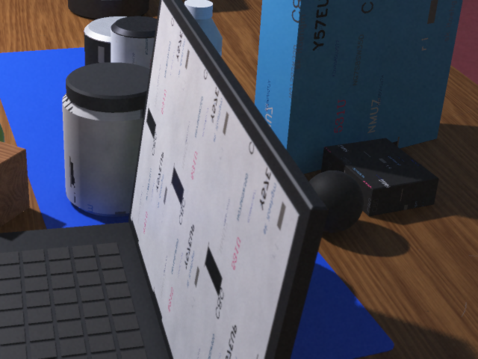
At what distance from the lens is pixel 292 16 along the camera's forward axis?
752 millimetres

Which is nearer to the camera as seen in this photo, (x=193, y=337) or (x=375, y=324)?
(x=193, y=337)

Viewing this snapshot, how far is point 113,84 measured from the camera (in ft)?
2.32

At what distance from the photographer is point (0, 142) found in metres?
0.72

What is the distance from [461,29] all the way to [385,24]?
370.2cm

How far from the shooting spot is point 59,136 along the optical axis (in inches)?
34.33

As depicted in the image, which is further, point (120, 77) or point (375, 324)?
point (120, 77)

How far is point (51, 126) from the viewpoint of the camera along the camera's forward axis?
891 millimetres

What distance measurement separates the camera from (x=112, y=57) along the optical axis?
0.79m

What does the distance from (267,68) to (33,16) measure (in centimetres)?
53.4

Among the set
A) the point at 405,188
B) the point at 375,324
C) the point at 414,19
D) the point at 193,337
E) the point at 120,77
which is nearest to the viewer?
the point at 193,337

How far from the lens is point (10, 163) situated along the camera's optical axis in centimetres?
70.4

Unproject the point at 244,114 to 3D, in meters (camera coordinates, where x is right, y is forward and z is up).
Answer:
(0.003, 0.432, 0.033)

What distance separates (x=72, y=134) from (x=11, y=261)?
0.12 meters

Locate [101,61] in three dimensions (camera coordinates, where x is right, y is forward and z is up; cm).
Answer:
(-13.3, 83.0, 11.4)

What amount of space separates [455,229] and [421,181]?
0.05 metres

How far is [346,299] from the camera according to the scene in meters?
0.65

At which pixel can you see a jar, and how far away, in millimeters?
(103,134), 695 millimeters
